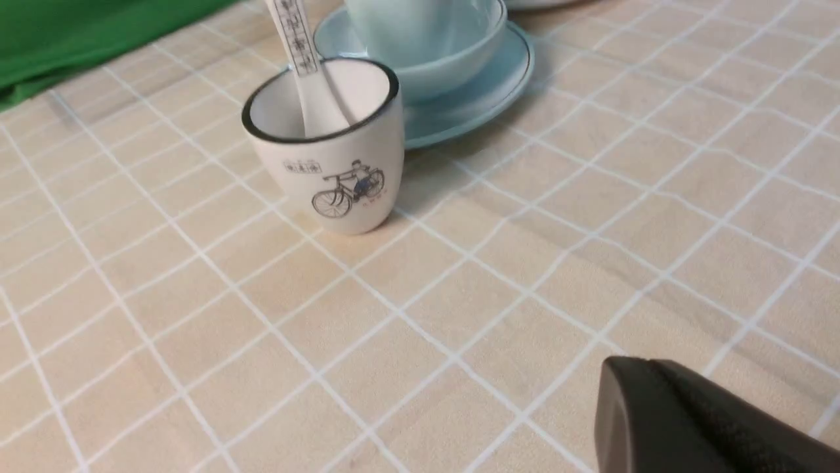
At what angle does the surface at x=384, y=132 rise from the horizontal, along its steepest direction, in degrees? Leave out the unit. 85
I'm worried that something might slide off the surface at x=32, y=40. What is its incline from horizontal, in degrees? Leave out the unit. 86
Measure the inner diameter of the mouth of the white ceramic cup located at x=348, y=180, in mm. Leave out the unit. 68
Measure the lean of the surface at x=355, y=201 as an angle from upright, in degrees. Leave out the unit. 14
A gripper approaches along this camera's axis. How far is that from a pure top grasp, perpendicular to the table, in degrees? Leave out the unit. 47
